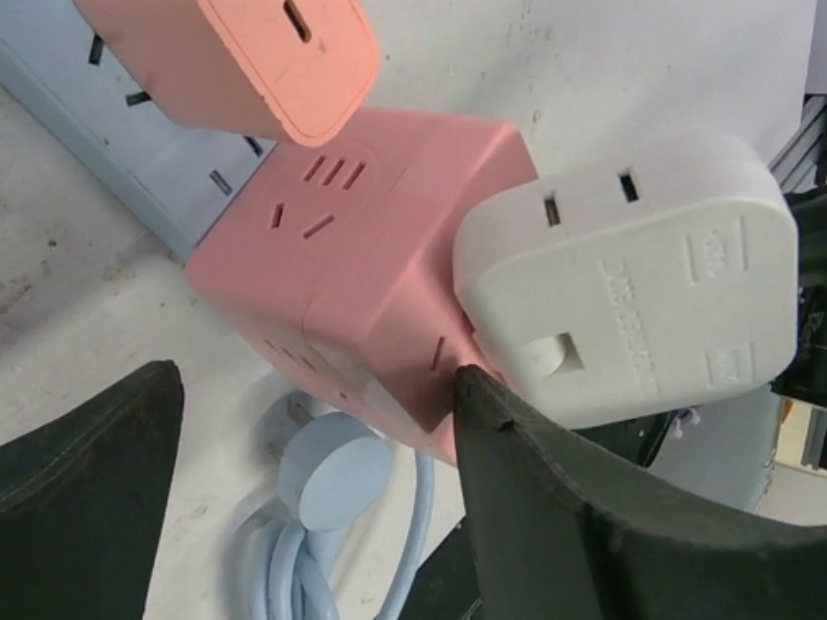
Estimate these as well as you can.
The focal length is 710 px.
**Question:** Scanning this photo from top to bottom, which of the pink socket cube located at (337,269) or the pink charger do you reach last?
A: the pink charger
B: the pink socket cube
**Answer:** B: the pink socket cube

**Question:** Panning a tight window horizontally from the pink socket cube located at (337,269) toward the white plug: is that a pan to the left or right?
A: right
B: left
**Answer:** A: right

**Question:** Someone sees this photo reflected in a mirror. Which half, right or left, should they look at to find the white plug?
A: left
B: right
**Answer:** A: left

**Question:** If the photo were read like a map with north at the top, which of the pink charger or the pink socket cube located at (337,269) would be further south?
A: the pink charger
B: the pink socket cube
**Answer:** B: the pink socket cube

